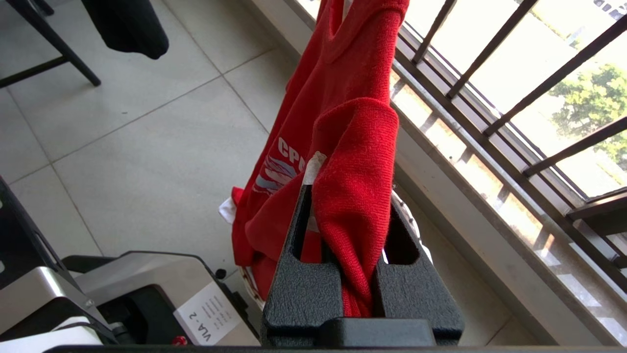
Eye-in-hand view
Comparing how far the spot at [496, 315] and the spot at [446, 22] are from the camera, the nearer is the spot at [446, 22].
distance from the spot at [446, 22] to the spot at [496, 315] is roughly 31.8 inches
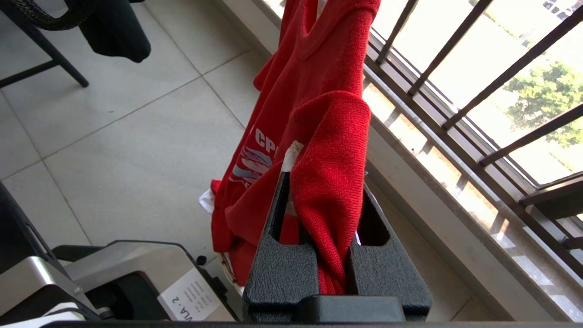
Comparing how far the spot at [406, 118] and the spot at [98, 269] are from the camera, the nearer is the spot at [98, 269].
distance from the spot at [71, 46] to the spot at [88, 94] is roughly 9.6 inches
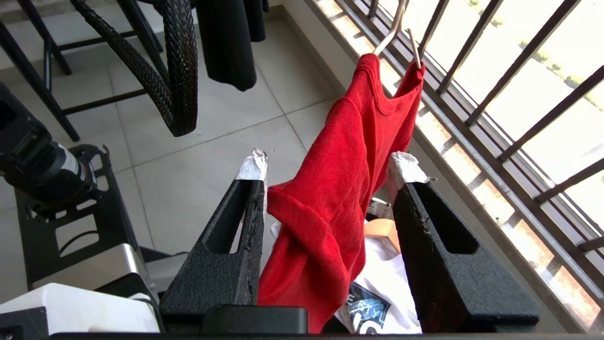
Comparing how far the spot at [180, 165] and the spot at [247, 24] are from the camera, the nearer is the spot at [247, 24].
distance from the spot at [108, 310] to the spot at [180, 165] is roughly 32.0 inches
